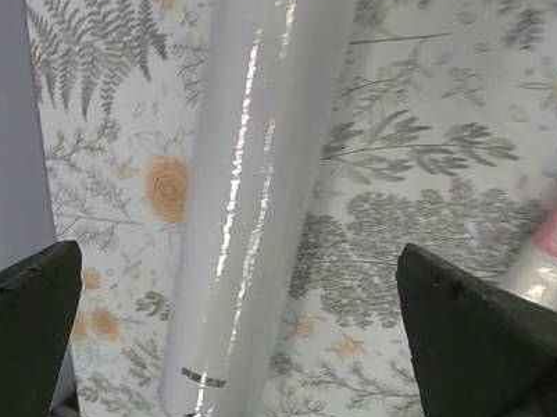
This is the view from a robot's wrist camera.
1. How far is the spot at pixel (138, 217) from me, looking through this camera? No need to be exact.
The spot at pixel (138, 217) sits about 37 centimeters away.
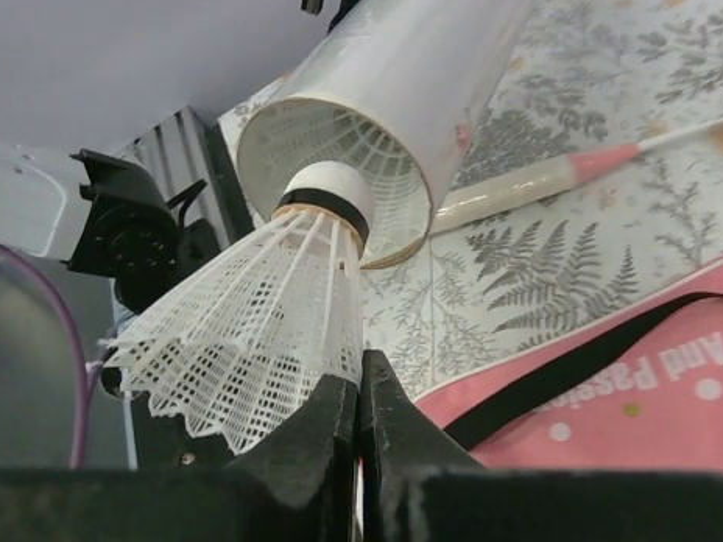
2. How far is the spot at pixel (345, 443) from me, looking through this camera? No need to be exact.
The spot at pixel (345, 443) sits about 9 centimeters away.
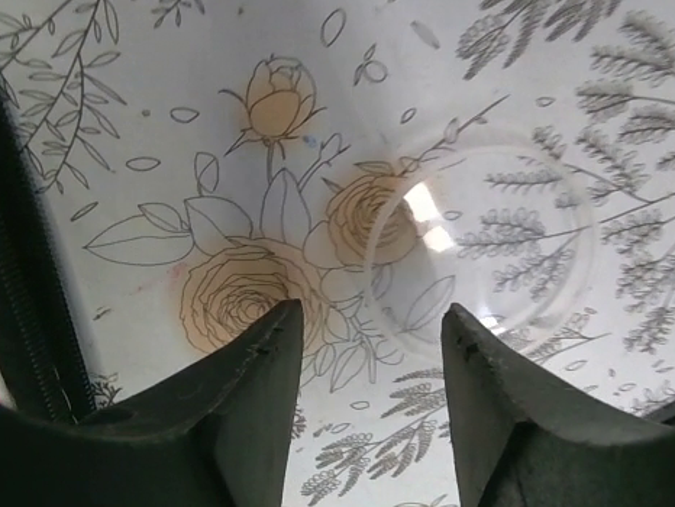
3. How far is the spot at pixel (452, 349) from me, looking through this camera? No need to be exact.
The spot at pixel (452, 349) sits about 13 centimeters away.
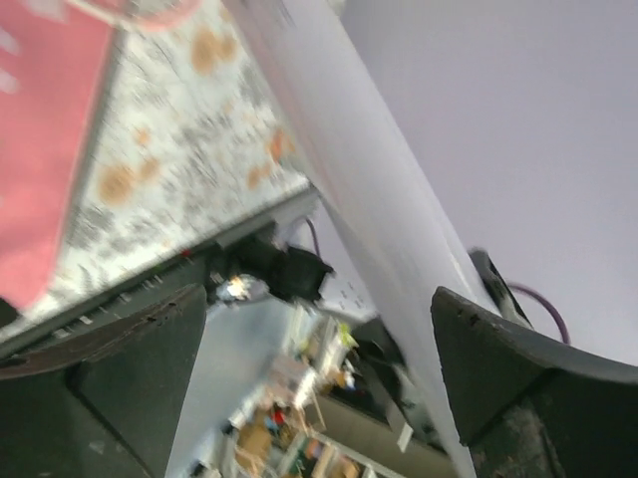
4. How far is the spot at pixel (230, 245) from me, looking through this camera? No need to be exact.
The spot at pixel (230, 245) sits about 60 centimeters away.
